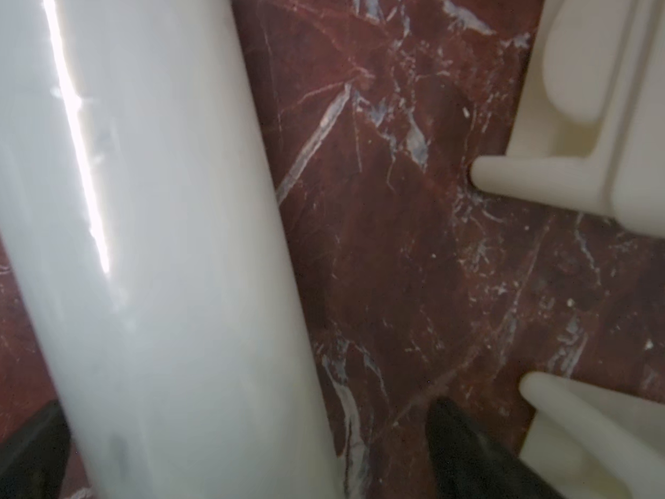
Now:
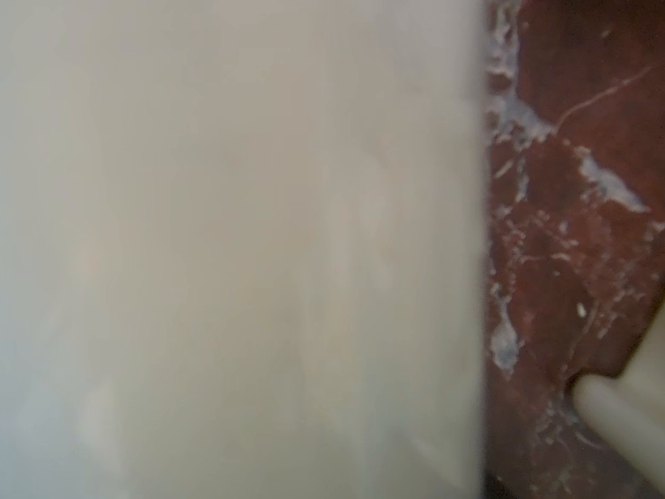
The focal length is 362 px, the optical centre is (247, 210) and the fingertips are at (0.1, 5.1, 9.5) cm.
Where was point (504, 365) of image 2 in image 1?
[420, 161]
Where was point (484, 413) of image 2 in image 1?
[412, 203]
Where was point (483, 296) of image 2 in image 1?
[395, 109]
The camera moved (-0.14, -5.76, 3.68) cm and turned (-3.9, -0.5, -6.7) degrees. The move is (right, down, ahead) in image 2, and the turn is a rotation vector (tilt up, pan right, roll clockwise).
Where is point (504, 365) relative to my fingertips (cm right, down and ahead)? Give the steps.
In image 1: (420, 161)
Lens distortion: small
With the camera's turn undone = (420, 161) rotated by (3.9, 0.5, 6.7) degrees = (432, 157)
Disparity in y = 157 - 365 = -208 px
Pixels from centre = 157 - 210 = -53 px
Depth = (focal length * move down - pixels from centre * move ahead) / disparity = (362 * (-5.76) - (-53) * 3.68) / (-208) = (-2085.12 - (-195.04)) / (-208) = -1890.08 / (-208) = 9.1 cm
Right of the camera ≈ 6.5 cm
Down from the camera ≈ 3.7 cm
From the fingertips = (right, down, depth) - fingertips = (6.5, 3.7, 9.1) - (0.1, 5.1, 9.5) = (6.4, -1.4, -0.4) cm
Between the fingers? no
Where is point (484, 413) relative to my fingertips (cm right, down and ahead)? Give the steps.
In image 1: (412, 203)
Lens distortion: small
With the camera's turn undone = (412, 203) rotated by (3.9, 0.5, 6.7) degrees = (417, 198)
Disparity in y = 198 - 413 = -215 px
Pixels from centre = 198 - 210 = -12 px
Depth = (focal length * move down - pixels from centre * move ahead) / disparity = (362 * (-5.76) - (-12) * 3.68) / (-215) = (-2085.12 - (-44.16)) / (-215) = -2040.96 / (-215) = 9.5 cm
Right of the camera ≈ 6.3 cm
Down from the camera ≈ 5.0 cm
From the fingertips = (right, down, depth) - fingertips = (6.3, 5.0, 9.5) - (0.1, 5.1, 9.5) = (6.2, -0.1, 0.0) cm
Between the fingers? no
